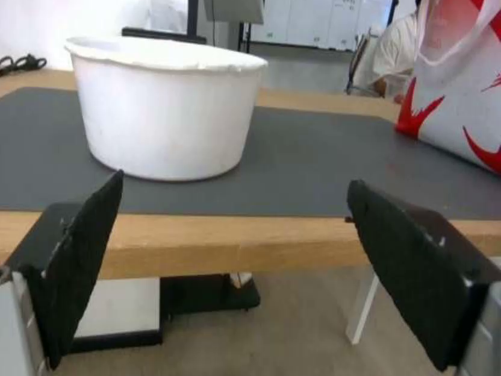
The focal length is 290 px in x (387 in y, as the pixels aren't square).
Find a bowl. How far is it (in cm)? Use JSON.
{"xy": [164, 106], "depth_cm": 26.6}
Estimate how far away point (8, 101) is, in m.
0.48
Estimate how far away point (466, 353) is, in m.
0.07
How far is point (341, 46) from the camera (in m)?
3.05
